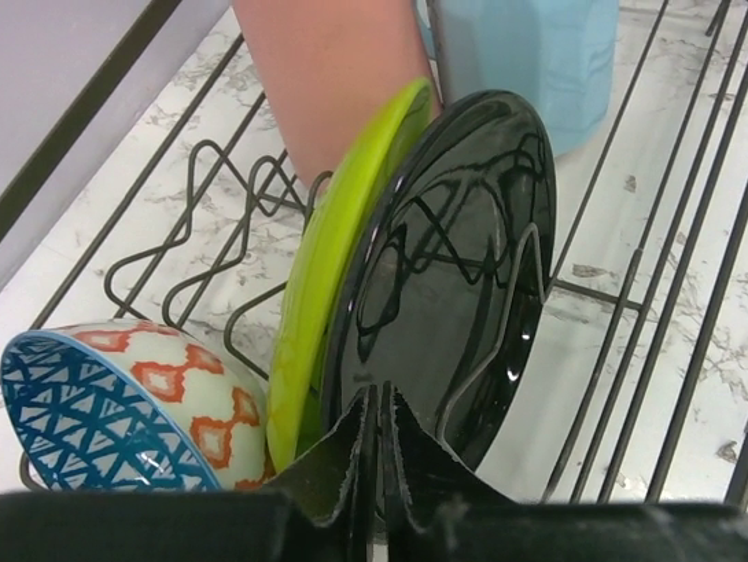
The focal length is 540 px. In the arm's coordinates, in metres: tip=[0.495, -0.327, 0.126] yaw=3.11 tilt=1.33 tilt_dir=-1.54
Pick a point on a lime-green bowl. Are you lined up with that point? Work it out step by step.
Lime-green bowl: pixel (334, 254)
Going straight down, the gripper lands at: (379, 399)
Error right in the image: about -0.002 m
Error up in the image: about 0.024 m
Image right, in the arm's axes = (cos(yaw), sin(yaw)) = (cos(3.11), sin(3.11)) = (-1.000, 0.032)
Image up, in the arm's axes = (-sin(yaw), cos(yaw)) = (-0.032, -1.000)
Move = error right * image right + error up * image up = -0.002 * (-1.000, 0.032) + 0.024 * (-0.032, -1.000) = (0.001, -0.024) m
Goal = tip + move = (0.495, -0.327) + (0.001, -0.024) = (0.496, -0.351) m
Distance to move = sqrt(0.001^2 + (-0.024)^2) = 0.024 m
Lined up (within 0.02 m)? 0.024 >= 0.02, so no
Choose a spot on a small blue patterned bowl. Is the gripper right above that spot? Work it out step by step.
Small blue patterned bowl: pixel (103, 412)
Going straight down, the gripper lands at: (379, 399)
Error right in the image: about -0.138 m
Error up in the image: about 0.022 m (as if seen from straight overhead; perspective puts the point's pixel below the landing spot)
Image right, in the arm's axes = (cos(yaw), sin(yaw)) = (cos(3.11), sin(3.11)) = (-1.000, 0.032)
Image up, in the arm's axes = (-sin(yaw), cos(yaw)) = (-0.032, -1.000)
Move = error right * image right + error up * image up = -0.138 * (-1.000, 0.032) + 0.022 * (-0.032, -1.000) = (0.137, -0.026) m
Goal = tip + move = (0.495, -0.327) + (0.137, -0.026) = (0.632, -0.353) m
Distance to move = sqrt(0.137^2 + (-0.026)^2) = 0.139 m
Lined up (within 0.02 m)? 0.139 >= 0.02, so no
